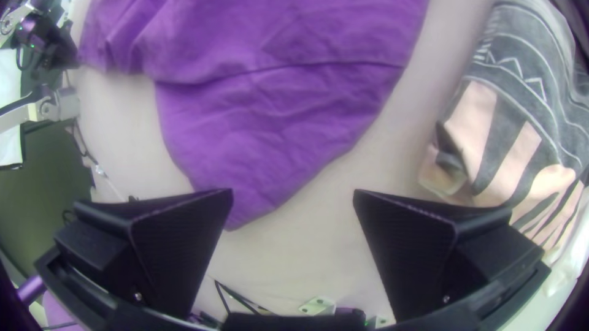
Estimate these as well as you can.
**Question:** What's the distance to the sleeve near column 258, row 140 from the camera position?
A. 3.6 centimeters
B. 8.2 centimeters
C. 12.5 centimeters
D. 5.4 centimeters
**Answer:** C

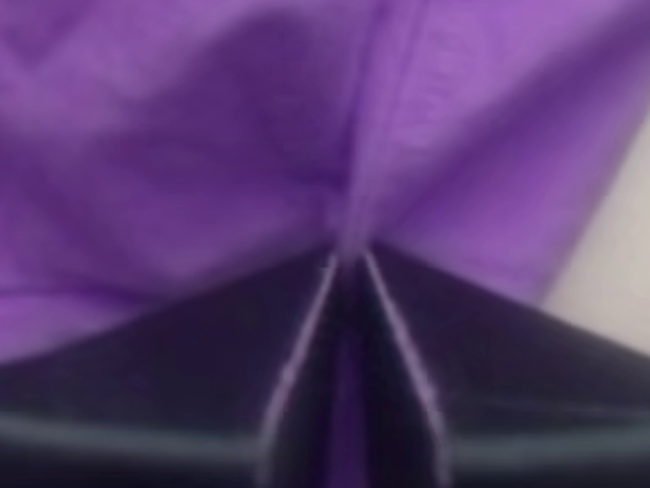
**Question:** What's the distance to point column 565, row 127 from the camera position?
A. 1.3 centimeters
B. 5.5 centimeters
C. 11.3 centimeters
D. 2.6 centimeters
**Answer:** C

